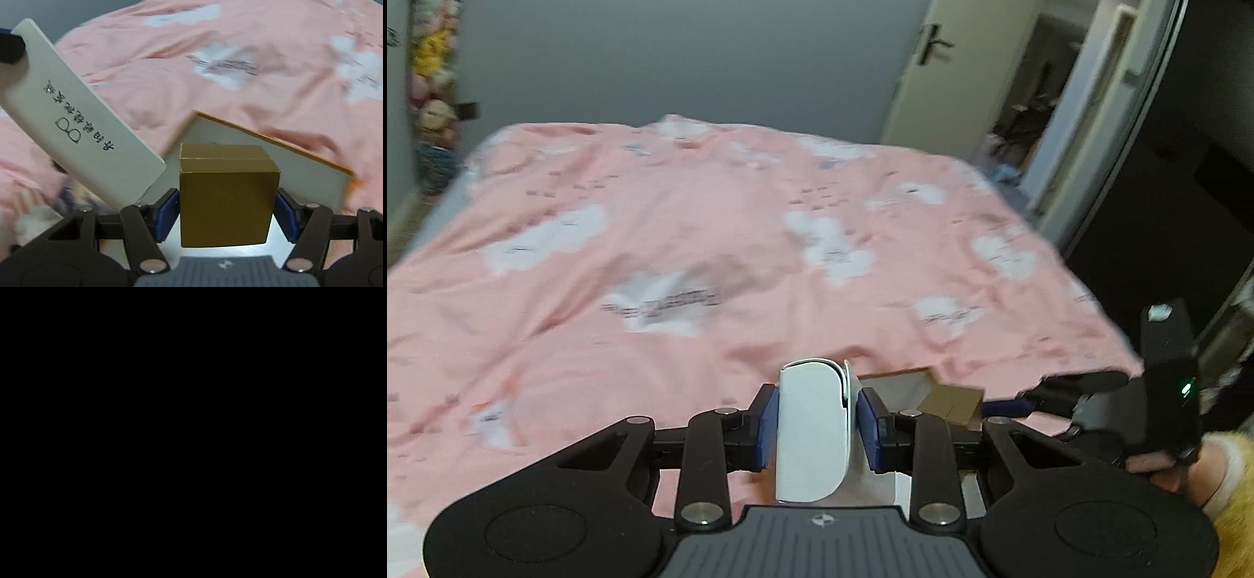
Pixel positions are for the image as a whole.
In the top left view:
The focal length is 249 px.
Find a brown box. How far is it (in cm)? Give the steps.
Pixel: (228, 197)
Edge pixels: (179, 195), (275, 197)
Span in the image = √((275 − 179)² + (197 − 195)²) = 96 px
Real span ≈ 4.5 cm
Depth = focal length × real span ÷ span in the image = 249 × 4.5 ÷ 96 = 11.7 cm
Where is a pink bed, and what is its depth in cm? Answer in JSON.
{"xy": [298, 60], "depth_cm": 43.1}
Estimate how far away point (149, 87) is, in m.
0.40
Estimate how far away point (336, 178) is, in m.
0.27
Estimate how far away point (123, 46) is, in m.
0.52
